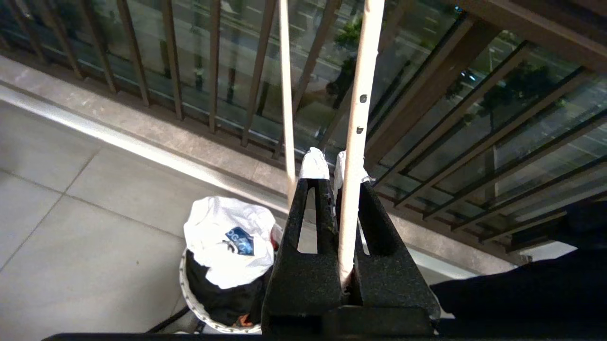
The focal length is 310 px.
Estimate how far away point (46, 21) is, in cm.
88.8
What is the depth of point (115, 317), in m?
1.07
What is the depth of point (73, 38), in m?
0.93
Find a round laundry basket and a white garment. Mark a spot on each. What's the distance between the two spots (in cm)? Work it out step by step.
Round laundry basket: pixel (195, 306), depth ≈ 86.7 cm
White garment: pixel (228, 225), depth ≈ 84.8 cm
Offset in the image plane ≈ 25.4 cm
Depth offset = 86.7 − 84.8 = 1.9 cm
Total distance = √(offset in the image plane² + depth offset²) = √(25.4² + 1.9²) = 25.5 cm
